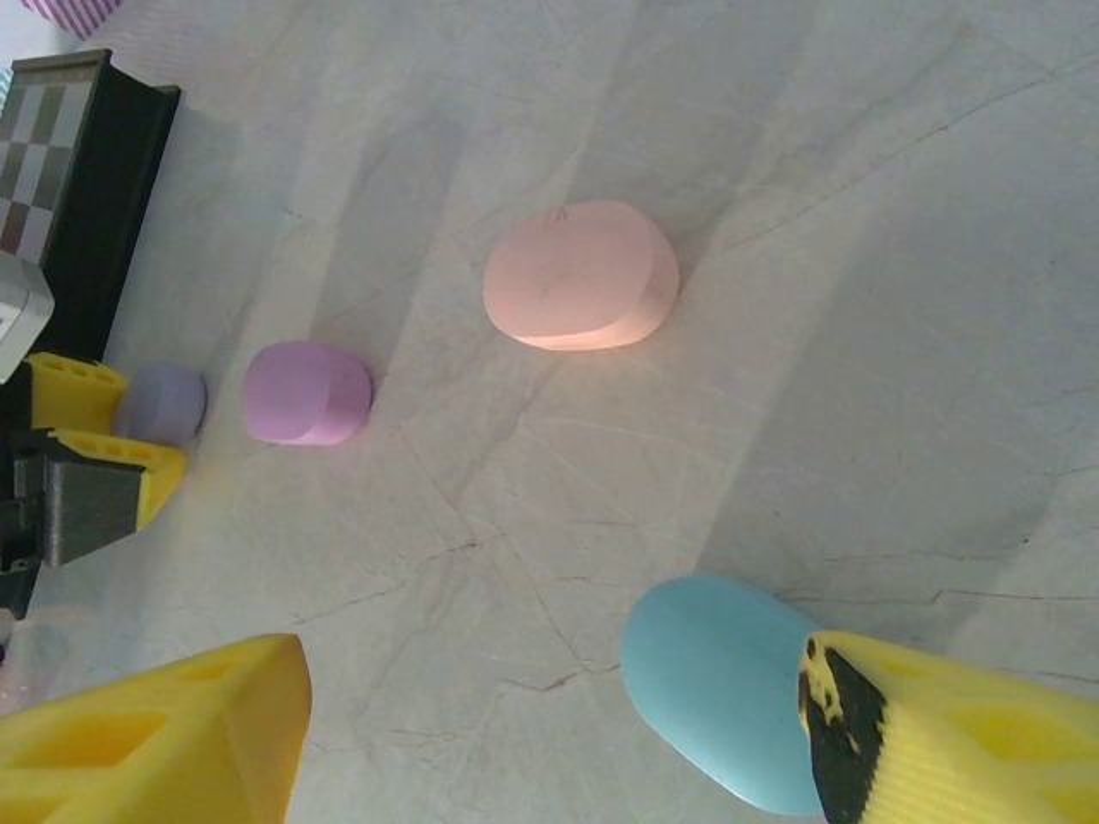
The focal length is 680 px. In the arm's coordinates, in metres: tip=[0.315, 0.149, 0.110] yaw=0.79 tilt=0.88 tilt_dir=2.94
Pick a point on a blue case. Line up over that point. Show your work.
Blue case: pixel (713, 687)
Going straight down, the gripper lands at: (732, 632)
Offset right in the image ≈ -0.006 m
Offset up in the image ≈ -0.013 m
Image right, in the arm's axes = (cos(yaw), sin(yaw)) = (cos(0.79), sin(0.79)) = (0.704, 0.710)
Image up, in the arm's axes = (-sin(yaw), cos(yaw)) = (-0.710, 0.704)
Move = offset right × image right + offset up × image up = -0.006 × (0.704, 0.710) + (-0.013) × (-0.710, 0.704) = (0.005, -0.013) m
New position = tip + move = (0.315, 0.149) + (0.005, -0.013) = (0.320, 0.136) m
Length of the move = √(0.005² + (-0.013)²) = 0.014 m
Lined up before the move (within 0.02 m)? 0.014 < 0.02, so yes
